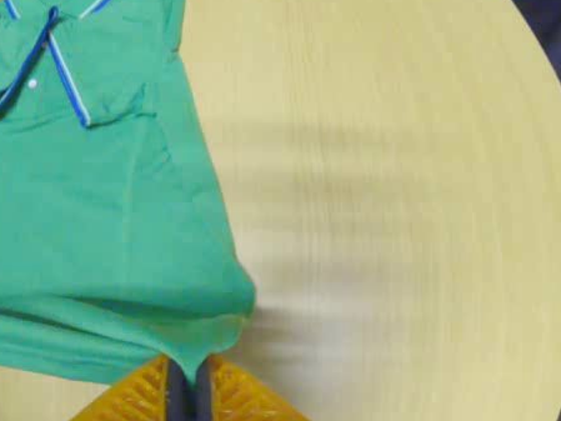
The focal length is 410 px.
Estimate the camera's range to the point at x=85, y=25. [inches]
around 13.4 inches
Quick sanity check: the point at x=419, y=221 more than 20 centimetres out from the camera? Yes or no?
yes
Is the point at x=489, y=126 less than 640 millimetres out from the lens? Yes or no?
yes
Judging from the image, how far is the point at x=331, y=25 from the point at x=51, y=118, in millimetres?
around 286 millimetres
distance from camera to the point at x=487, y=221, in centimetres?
around 30.1 centimetres
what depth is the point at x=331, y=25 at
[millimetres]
around 356 millimetres
